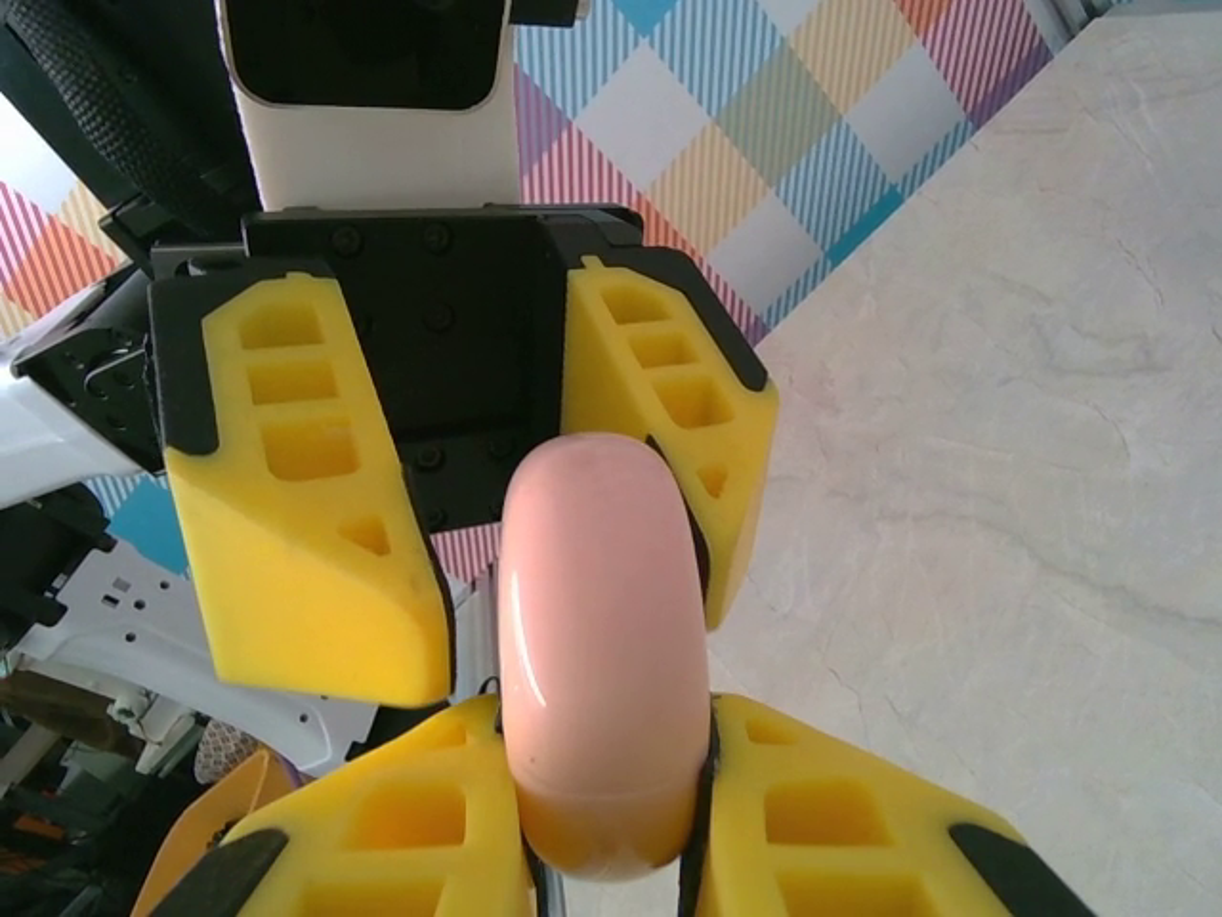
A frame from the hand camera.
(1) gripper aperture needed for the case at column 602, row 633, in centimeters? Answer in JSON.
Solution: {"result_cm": 1.9}
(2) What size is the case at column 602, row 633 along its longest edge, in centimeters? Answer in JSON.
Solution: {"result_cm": 4.3}
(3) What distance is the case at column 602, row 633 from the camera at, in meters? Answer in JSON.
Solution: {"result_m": 0.066}
